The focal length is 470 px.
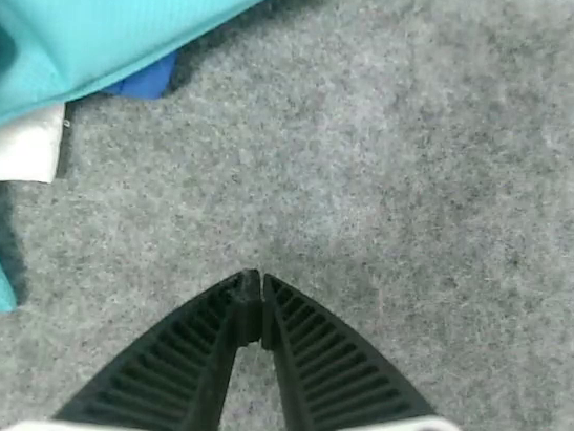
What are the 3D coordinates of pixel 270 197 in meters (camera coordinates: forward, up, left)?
(0.139, 0.005, 0.005)

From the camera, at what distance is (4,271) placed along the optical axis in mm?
136

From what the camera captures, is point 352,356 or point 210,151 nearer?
point 352,356

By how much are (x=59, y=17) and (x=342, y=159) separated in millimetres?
82

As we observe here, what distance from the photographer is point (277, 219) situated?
0.454 feet

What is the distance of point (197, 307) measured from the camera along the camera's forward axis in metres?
0.11

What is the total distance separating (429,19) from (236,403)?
12.7 centimetres

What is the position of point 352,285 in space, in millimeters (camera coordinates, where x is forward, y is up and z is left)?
(138, -20, -19)

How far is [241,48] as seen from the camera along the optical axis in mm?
142

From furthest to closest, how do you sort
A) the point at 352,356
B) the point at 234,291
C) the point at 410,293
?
the point at 410,293, the point at 234,291, the point at 352,356

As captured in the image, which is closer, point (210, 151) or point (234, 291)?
point (234, 291)

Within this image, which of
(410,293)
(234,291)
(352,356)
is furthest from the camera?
(410,293)

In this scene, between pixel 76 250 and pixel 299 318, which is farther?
pixel 76 250

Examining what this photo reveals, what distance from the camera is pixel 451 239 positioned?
0.14 metres

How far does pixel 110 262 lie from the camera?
0.14 meters

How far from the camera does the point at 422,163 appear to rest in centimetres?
14.1

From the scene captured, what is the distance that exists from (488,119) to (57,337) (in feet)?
0.46

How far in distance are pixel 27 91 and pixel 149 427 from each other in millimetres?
91

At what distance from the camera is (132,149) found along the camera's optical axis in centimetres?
13.9

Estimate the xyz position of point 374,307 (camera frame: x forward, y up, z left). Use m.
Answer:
(0.137, -0.027, -0.025)

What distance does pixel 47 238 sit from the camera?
5.37 inches

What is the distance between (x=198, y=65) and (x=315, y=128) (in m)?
0.04
